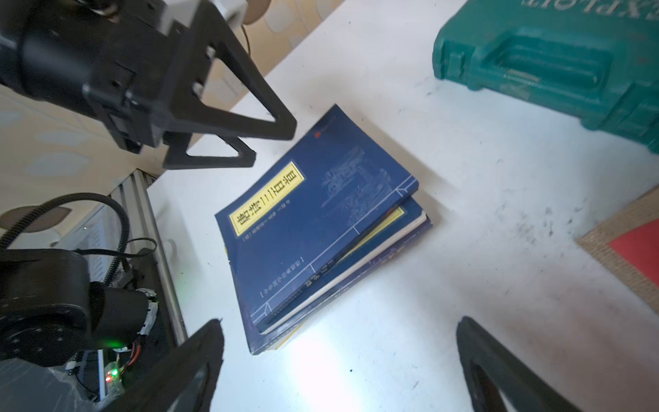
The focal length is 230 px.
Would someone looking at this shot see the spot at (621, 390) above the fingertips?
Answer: No.
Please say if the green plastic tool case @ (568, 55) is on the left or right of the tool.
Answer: Right.
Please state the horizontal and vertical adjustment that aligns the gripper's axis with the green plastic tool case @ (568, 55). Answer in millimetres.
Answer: 215 millimetres right / 107 millimetres up.
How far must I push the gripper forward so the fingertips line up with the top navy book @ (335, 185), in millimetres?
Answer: 150 millimetres.
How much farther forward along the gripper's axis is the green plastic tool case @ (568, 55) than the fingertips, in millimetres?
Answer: 188 millimetres.
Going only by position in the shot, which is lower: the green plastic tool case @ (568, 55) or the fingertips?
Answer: The fingertips.
